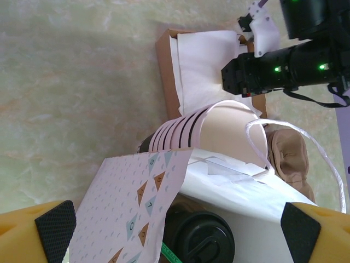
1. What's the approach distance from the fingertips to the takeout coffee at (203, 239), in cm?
Approximately 9.4 centimetres.
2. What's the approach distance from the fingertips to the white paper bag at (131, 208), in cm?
Approximately 3.4 centimetres.
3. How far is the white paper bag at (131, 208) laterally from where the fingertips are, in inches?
1.2 inches to the left or so.
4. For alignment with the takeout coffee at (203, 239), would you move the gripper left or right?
Right, as far as I can tell.
